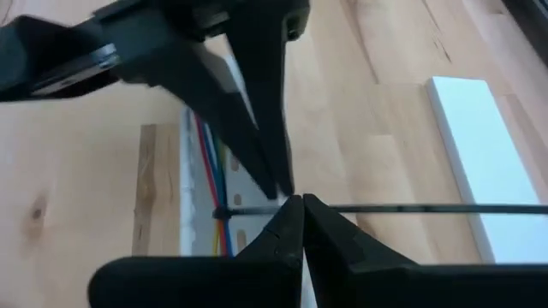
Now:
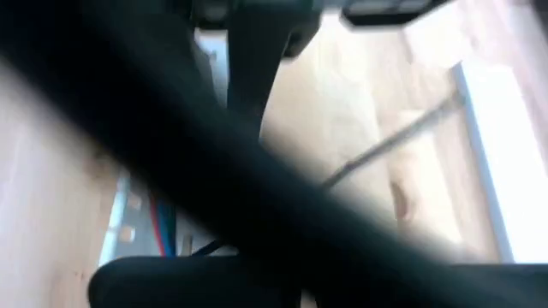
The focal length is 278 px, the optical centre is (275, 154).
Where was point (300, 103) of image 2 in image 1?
hidden
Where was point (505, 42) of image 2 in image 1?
[481, 52]
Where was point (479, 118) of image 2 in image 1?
[455, 135]
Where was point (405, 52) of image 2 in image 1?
[370, 74]
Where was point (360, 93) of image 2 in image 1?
[320, 121]
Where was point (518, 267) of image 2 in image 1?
on the gripper
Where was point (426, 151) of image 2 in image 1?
[398, 177]
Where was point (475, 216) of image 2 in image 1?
[459, 245]
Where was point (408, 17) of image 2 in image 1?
moved
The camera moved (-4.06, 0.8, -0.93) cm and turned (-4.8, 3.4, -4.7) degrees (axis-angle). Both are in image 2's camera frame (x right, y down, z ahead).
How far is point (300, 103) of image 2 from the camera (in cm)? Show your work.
Same point in image 1: hidden, so can't triangulate
Depth by eye ≈ 19.6 cm
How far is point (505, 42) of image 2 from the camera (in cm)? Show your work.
Same point in image 1: (481, 52)
Lens distortion: small
With the camera's turn undone = (481, 52) rotated by (4.8, -3.4, 4.7) degrees = (471, 46)
Disparity in x = 471 − 505 = -34 px
Pixels from centre = 471 − 275 = 196 px
Depth = (focal length × move right − pixels from centre × move ahead) / disparity = (278 × (-4.06) − 196 × (-0.93)) / (-34) = (-1128.68 − (-182.28)) / (-34) = -946.4 / (-34) = 27.8 cm
